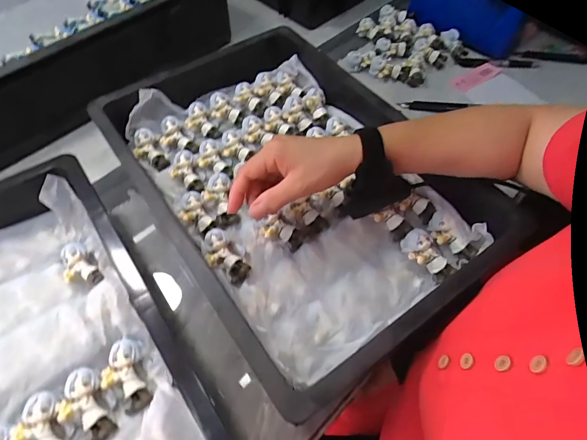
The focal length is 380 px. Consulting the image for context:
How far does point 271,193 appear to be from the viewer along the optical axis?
0.364m

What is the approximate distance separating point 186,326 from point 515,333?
12.44 inches

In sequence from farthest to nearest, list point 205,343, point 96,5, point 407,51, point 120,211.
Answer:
1. point 96,5
2. point 407,51
3. point 120,211
4. point 205,343

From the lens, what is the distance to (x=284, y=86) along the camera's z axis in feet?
1.761

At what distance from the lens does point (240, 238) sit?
447 mm

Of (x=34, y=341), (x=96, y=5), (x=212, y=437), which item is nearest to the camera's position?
(x=212, y=437)

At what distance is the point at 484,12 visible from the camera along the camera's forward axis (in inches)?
22.57

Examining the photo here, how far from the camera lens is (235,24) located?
696 mm

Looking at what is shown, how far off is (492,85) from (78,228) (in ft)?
1.917

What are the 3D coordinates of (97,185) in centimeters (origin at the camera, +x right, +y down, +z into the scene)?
(-27.1, -4.8, 52.6)

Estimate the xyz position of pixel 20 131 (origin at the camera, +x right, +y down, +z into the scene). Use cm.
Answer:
(-37.0, -12.0, 51.5)

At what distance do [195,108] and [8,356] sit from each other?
1.147ft

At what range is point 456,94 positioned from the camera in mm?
561

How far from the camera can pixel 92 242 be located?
0.428m

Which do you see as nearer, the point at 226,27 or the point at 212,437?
the point at 212,437

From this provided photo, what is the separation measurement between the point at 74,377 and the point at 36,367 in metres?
0.040

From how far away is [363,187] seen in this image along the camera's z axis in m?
0.392

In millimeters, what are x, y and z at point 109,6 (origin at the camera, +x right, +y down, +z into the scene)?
(-322, -373, 663)

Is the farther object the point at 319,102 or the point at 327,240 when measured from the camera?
the point at 319,102

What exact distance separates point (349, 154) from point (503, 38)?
1.374ft

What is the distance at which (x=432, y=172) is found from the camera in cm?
39.0

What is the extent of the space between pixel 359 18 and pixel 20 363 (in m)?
0.652
